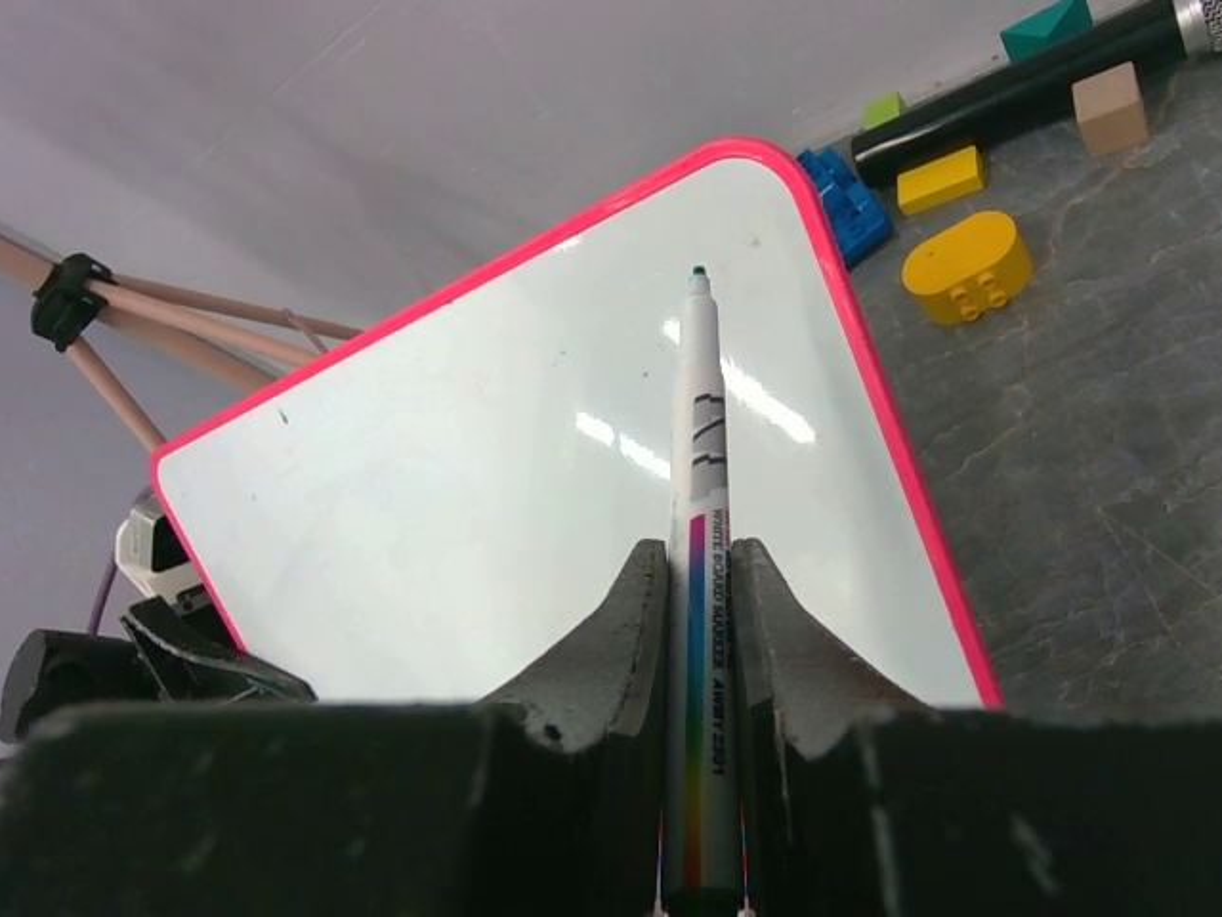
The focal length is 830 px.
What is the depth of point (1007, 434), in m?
0.413
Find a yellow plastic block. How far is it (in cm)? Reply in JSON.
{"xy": [967, 272], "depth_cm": 43.0}
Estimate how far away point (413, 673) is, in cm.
40.0
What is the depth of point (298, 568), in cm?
41.5
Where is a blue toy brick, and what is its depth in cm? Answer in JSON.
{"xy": [860, 220], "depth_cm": 50.9}
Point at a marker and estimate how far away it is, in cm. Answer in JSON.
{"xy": [701, 879], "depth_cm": 9.1}
